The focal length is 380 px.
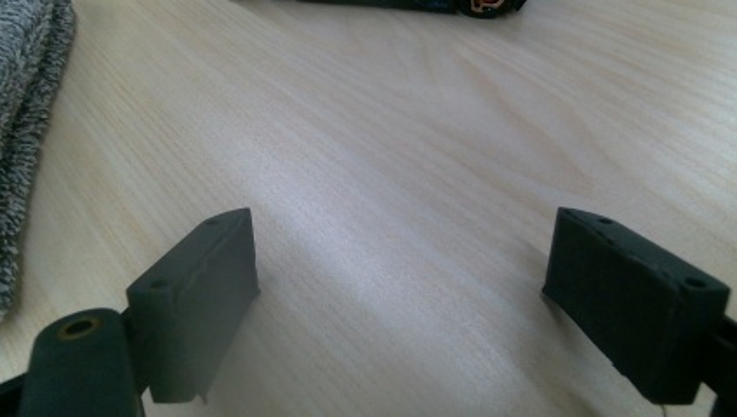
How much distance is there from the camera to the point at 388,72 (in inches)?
5.62

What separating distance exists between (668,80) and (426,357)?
0.135 meters

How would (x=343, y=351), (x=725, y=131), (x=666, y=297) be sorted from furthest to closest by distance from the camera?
(x=725, y=131) > (x=343, y=351) > (x=666, y=297)

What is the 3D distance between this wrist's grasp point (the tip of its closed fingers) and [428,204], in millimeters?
13

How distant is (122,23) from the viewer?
0.159 meters

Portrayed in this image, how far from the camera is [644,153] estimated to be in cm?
12.3

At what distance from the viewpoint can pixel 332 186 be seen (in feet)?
0.391

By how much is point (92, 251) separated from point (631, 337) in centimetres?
13.6

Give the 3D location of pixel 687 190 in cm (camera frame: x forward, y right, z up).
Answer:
(11.7, 9.9, 0.5)

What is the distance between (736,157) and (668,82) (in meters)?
0.035

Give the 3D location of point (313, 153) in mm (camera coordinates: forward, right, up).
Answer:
(125, -18, 18)

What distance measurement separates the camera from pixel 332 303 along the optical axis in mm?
102

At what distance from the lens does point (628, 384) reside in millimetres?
91

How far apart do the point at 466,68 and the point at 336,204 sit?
75 mm

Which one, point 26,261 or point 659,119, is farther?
point 659,119

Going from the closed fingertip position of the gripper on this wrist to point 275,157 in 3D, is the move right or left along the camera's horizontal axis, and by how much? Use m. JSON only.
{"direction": "left", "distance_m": 0.039}

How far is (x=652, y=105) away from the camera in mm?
133

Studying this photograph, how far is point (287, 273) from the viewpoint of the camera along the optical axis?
106 millimetres

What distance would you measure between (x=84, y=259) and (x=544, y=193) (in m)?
0.139

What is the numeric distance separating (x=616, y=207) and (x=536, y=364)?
0.055 m

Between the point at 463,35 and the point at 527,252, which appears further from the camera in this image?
the point at 463,35

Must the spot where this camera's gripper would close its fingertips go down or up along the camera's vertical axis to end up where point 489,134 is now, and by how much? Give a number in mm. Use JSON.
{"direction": "up", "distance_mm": 31}

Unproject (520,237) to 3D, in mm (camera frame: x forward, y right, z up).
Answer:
(110, 45, -9)

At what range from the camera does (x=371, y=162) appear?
123 millimetres

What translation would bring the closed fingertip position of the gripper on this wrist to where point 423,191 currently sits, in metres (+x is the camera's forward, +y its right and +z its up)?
(0.005, 0.008, 0.011)

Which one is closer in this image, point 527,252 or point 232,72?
point 527,252

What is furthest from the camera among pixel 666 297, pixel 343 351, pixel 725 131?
pixel 725 131
